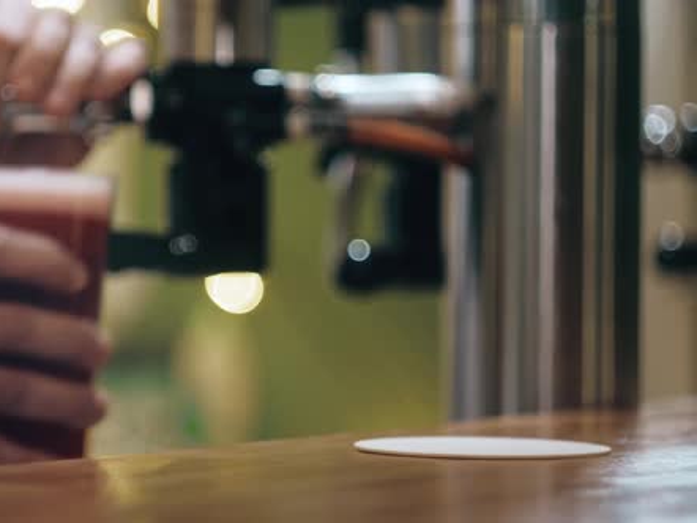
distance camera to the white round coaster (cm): 94.1
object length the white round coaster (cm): 10.0
